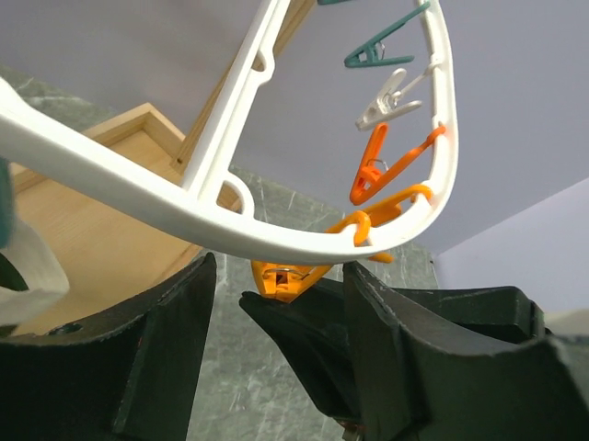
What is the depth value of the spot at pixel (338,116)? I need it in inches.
25.9 inches
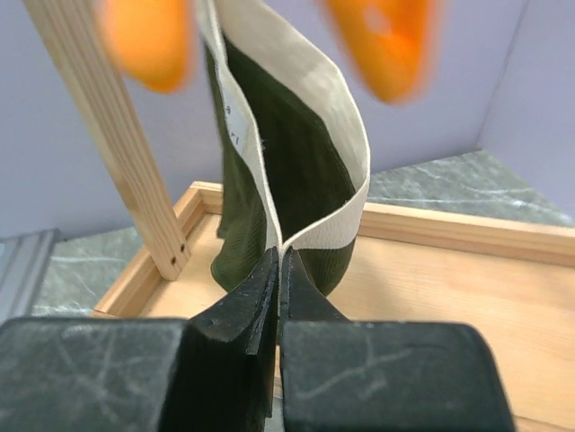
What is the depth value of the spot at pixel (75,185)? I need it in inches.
19.5 inches
